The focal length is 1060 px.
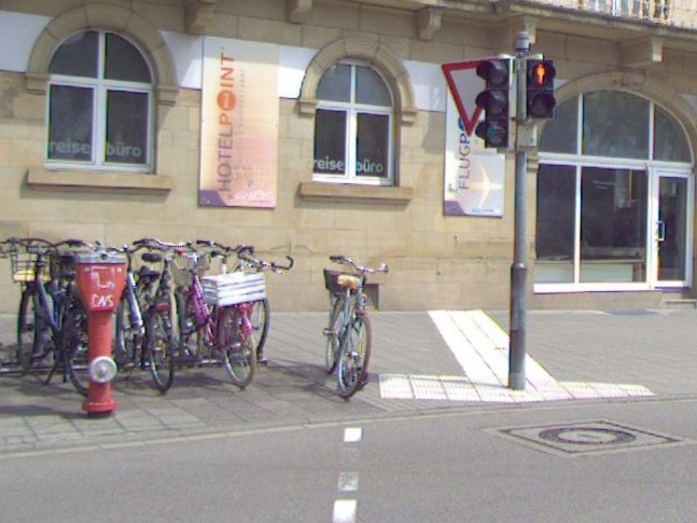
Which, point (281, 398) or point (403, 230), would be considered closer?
point (281, 398)

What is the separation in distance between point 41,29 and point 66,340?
5783 millimetres

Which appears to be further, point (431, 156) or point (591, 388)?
point (431, 156)

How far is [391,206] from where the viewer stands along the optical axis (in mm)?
15963

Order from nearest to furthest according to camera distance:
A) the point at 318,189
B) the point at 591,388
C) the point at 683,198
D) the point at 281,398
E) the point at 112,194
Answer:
1. the point at 281,398
2. the point at 591,388
3. the point at 112,194
4. the point at 318,189
5. the point at 683,198

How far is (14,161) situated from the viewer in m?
13.7

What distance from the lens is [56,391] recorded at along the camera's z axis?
9.26 m

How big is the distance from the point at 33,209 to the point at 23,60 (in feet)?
5.83

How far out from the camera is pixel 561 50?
1723cm

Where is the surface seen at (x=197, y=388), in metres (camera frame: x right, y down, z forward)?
(-1.26, 1.04, 9.34)

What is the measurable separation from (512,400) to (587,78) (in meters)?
9.58

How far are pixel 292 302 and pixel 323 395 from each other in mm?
6196

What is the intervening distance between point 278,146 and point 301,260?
1.61 m

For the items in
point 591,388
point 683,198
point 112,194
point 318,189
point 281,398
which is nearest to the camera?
point 281,398

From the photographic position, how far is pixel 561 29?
17140 millimetres

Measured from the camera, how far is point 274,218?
50.0ft

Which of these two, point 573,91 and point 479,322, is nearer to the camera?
point 479,322

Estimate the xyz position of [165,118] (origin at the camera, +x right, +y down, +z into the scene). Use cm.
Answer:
(-240, -184, 1448)

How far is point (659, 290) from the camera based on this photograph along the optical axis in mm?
18711

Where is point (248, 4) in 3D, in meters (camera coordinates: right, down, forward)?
(-1.37, -3.43, 14.89)

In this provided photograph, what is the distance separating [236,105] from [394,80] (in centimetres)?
252

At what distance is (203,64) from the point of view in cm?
1467

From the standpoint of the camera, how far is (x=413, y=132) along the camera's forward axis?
16.1 metres
